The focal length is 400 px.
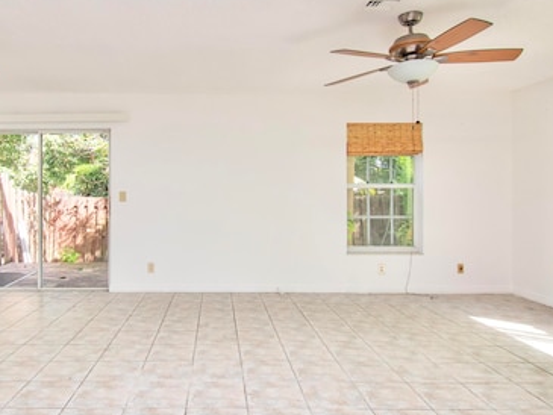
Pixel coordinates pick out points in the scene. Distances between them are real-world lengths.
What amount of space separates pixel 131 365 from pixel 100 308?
151 centimetres

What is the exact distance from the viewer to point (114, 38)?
2.81 m

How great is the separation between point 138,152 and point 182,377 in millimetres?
2844

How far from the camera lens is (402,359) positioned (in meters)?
3.04

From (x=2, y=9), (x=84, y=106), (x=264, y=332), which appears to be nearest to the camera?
(x=2, y=9)

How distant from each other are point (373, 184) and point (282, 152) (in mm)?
1172

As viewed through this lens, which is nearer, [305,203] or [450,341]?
[450,341]

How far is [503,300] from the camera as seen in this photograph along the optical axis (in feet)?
16.1

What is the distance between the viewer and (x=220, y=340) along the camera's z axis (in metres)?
3.19

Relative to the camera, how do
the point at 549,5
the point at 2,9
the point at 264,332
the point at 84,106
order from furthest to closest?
the point at 84,106, the point at 264,332, the point at 549,5, the point at 2,9

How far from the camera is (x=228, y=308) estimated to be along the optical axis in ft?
13.5

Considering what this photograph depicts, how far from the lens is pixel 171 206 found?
4.61 meters

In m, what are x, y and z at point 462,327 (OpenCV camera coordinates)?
(1.54, 1.02, 3.86)

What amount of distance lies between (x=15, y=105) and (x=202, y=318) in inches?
128

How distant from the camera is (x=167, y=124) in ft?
15.0

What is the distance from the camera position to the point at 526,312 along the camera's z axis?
14.6ft

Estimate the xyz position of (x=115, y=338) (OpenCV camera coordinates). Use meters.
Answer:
(-1.29, 1.05, 3.09)

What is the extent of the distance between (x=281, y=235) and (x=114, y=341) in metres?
2.34

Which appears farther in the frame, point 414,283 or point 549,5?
point 414,283

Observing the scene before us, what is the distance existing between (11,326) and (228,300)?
2.11 metres

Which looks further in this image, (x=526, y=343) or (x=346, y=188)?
(x=346, y=188)

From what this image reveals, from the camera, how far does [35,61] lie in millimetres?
3201

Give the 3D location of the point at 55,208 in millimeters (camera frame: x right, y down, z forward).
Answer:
(-2670, 11, 4471)
